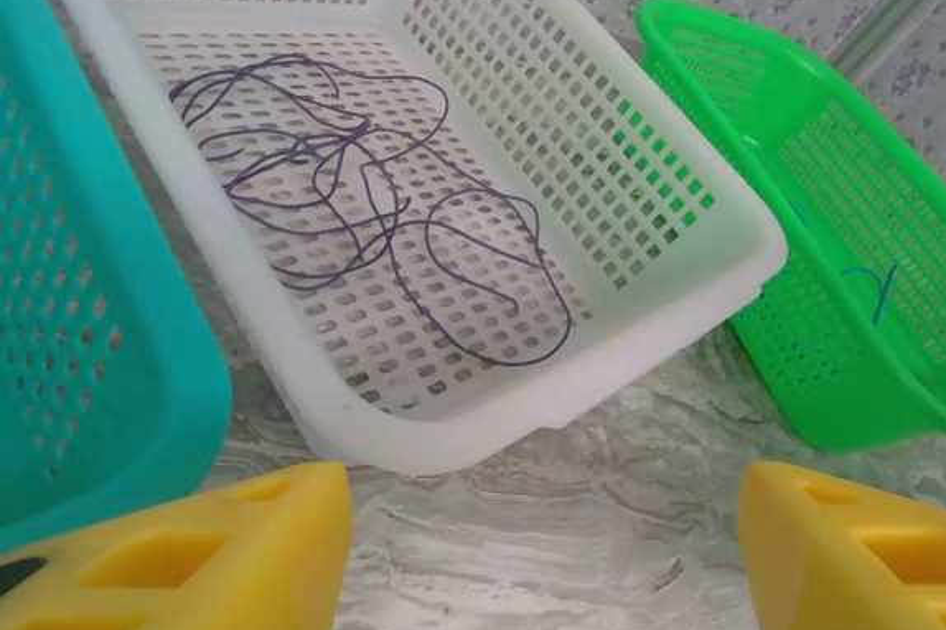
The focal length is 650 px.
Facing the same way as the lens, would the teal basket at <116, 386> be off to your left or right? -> left
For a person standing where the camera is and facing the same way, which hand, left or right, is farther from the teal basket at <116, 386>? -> right
